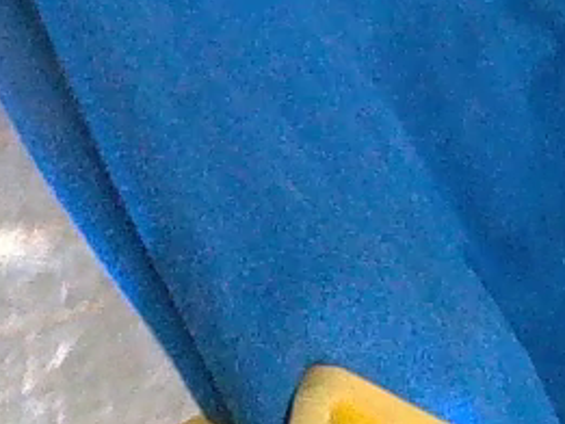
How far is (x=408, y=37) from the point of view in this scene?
10.90 inches

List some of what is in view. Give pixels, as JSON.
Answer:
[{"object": "blue cloth", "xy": [299, 130]}]

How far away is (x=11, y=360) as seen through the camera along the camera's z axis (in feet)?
0.89

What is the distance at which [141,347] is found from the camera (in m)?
0.30

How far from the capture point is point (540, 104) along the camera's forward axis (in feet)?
0.85

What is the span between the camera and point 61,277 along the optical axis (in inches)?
10.72
